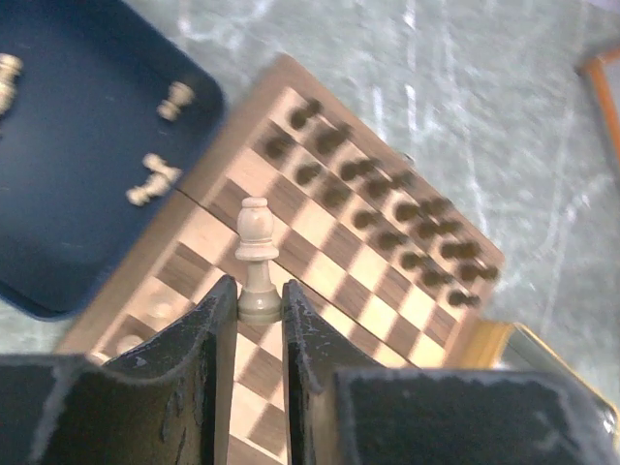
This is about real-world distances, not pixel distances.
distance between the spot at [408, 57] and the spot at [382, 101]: 2.3 in
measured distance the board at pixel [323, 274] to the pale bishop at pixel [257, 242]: 8.0 in
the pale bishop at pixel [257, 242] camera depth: 5.3 in
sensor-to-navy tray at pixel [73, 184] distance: 11.0 in
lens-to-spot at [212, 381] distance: 3.1 in
